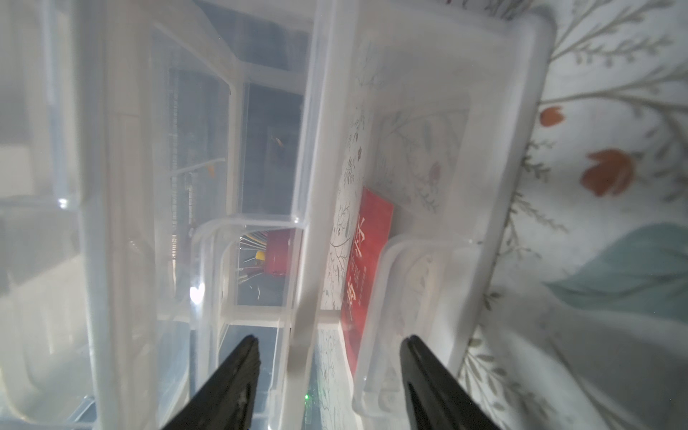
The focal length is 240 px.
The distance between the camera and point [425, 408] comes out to 7.3 cm.
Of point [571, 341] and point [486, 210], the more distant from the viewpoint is point [486, 210].
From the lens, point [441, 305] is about 11.6 cm away.
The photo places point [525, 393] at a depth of 7.7 cm.
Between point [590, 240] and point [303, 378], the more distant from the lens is point [303, 378].
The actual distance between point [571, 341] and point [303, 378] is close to 8.7 cm.
